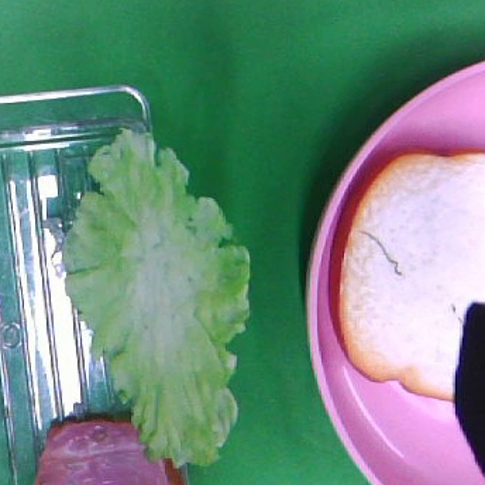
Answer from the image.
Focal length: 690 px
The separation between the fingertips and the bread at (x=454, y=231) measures 7.6 inches.
